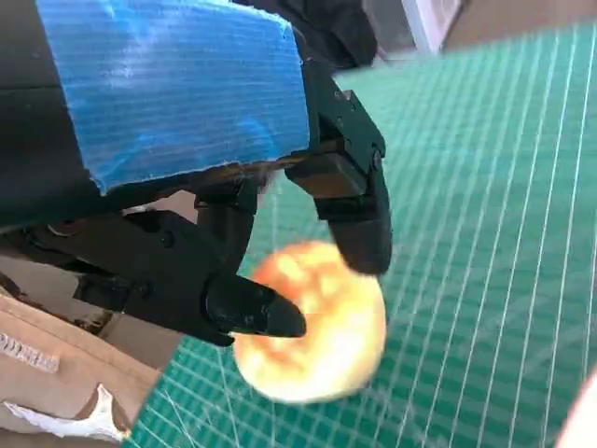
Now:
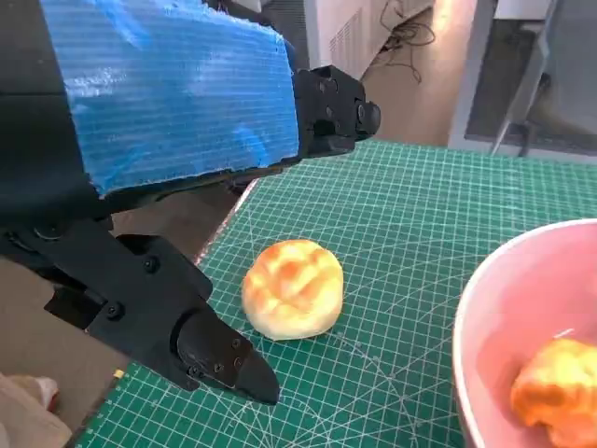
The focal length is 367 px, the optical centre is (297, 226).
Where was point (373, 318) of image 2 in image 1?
[440, 359]
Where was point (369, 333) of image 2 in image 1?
[432, 390]
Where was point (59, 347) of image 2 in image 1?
hidden
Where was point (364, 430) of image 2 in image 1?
out of view
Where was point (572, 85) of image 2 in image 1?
out of view
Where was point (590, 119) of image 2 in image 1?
out of view
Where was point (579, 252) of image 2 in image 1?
out of view
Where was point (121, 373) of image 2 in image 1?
[128, 438]
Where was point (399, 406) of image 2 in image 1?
out of view
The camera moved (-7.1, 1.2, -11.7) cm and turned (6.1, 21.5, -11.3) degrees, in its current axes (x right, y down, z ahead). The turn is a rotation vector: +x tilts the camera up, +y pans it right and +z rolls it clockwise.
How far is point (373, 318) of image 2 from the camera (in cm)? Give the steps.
In image 1: (440, 359)
Lens distortion: small
With the camera's turn undone = (440, 359) rotated by (-6.1, -21.5, 11.3) degrees = (268, 408)
Parallax in x = 268 − 373 = -105 px
Pixels from centre = 268 − 297 = -29 px
Depth = (focal length × move right − pixels from centre × move ahead) / parallax = (367 × (-7.1) − (-29) × (-11.7)) / (-105) = (-2605.7 − 339.3) / (-105) = -2945 / (-105) = 28.0 cm
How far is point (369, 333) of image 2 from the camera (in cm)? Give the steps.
In image 1: (432, 390)
Lens distortion: small
With the camera's turn undone = (432, 390) rotated by (-6.1, -21.5, 11.3) degrees = (254, 440)
Parallax in x = 254 − 369 = -115 px
Pixels from centre = 254 − 297 = -43 px
Depth = (focal length × move right − pixels from centre × move ahead) / parallax = (367 × (-7.1) − (-43) × (-11.7)) / (-115) = (-2605.7 − 503.1) / (-115) = -3108.8 / (-115) = 27.0 cm
